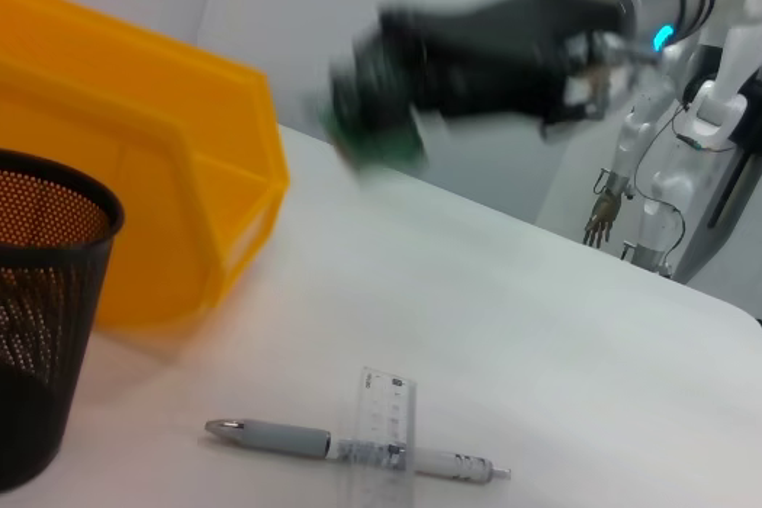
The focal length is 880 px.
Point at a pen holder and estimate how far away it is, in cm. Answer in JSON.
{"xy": [23, 308], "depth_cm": 29.8}
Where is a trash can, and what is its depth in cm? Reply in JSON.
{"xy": [141, 164], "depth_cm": 40.4}
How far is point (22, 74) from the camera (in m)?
0.396
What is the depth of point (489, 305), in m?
0.626
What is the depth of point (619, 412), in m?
0.546
